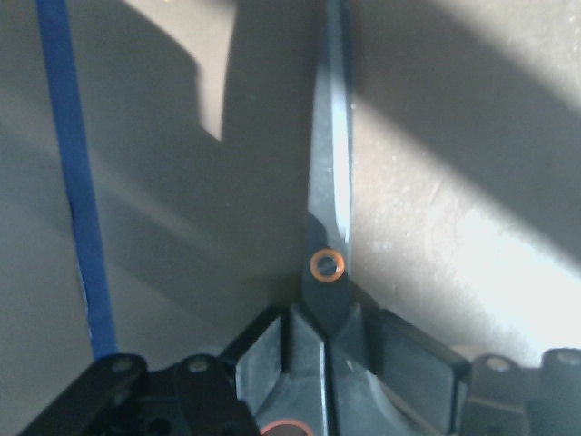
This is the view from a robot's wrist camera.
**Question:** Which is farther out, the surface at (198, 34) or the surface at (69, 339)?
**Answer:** The surface at (69, 339)

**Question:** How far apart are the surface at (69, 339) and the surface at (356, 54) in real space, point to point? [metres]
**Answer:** 0.138m

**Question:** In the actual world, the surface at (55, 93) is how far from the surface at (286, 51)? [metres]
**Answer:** 0.075m

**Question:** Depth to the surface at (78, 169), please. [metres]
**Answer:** 0.139m

